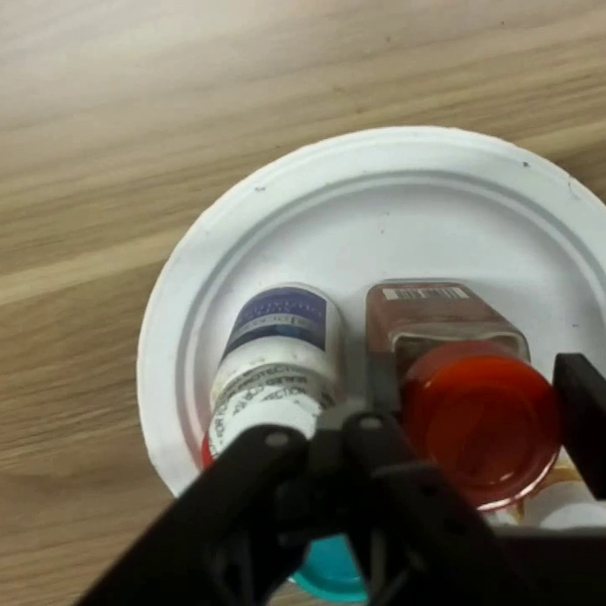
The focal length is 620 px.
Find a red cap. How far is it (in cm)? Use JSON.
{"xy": [481, 398], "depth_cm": 15.5}
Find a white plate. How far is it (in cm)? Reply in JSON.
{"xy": [406, 200], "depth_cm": 24.4}
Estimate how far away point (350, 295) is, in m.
0.261
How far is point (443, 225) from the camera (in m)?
0.251
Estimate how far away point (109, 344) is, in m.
0.268
